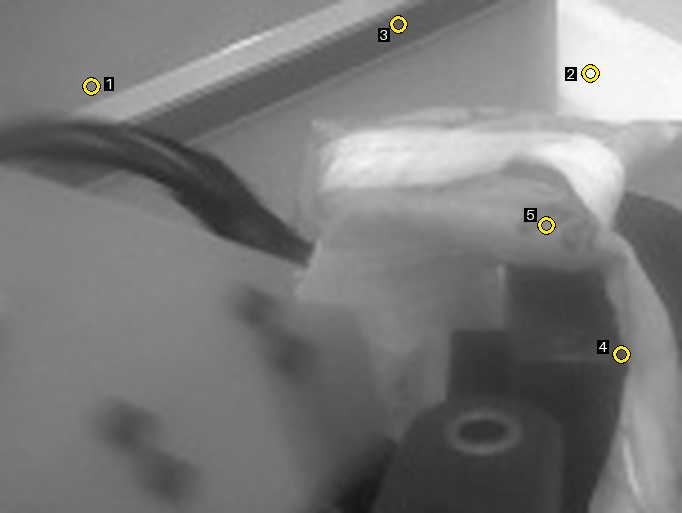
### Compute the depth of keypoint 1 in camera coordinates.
About 52.7cm

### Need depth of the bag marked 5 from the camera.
About 9.1cm

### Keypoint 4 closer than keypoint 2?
Yes

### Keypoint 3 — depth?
About 35.9cm

